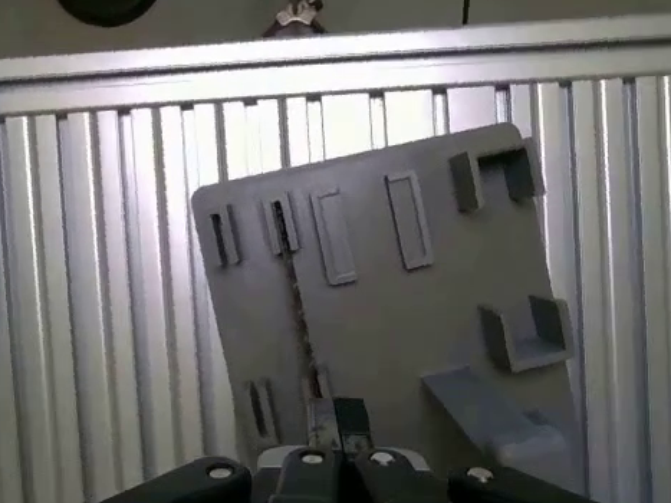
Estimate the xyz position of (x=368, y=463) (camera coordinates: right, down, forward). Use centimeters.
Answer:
(0.7, 4.4, 11.9)

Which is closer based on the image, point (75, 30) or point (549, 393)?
point (549, 393)

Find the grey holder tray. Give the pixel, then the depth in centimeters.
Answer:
(401, 309), 35.4 centimeters

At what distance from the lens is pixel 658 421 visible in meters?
0.38

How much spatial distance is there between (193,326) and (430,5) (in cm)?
100.8

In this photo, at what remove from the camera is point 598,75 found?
0.37m

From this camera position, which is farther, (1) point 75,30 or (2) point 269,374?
(1) point 75,30

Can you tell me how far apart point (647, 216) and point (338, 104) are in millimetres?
207

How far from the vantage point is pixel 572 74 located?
0.36 m

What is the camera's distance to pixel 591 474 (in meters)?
0.38

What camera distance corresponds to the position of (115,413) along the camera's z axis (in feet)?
1.15

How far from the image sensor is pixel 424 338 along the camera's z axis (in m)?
0.36

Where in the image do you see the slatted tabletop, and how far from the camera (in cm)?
(112, 367), 34.9 cm

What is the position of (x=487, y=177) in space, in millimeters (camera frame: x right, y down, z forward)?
(92, -45, 355)

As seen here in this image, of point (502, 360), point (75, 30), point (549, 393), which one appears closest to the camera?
point (502, 360)

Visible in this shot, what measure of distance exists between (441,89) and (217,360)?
22.0 cm

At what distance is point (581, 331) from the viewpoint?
0.37 metres

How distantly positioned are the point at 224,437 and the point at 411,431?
0.384ft

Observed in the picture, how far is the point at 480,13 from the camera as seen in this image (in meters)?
1.16
